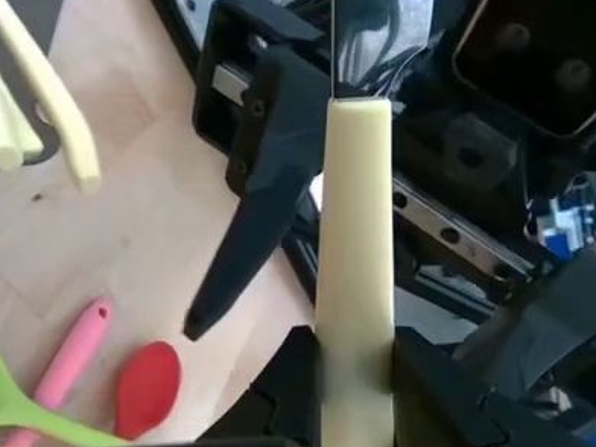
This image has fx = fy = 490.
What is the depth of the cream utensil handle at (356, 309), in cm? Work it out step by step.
Real span ≈ 1.5 cm
Opposite edges: (315, 309), (393, 309)
Span in pixels = 393 - 315 = 78 px
Distance = focal length · real span / span in pixels = 490 · 1.5 / 78 = 9.4 cm
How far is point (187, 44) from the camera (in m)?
0.39
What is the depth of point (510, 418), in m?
0.07
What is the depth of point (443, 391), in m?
0.07
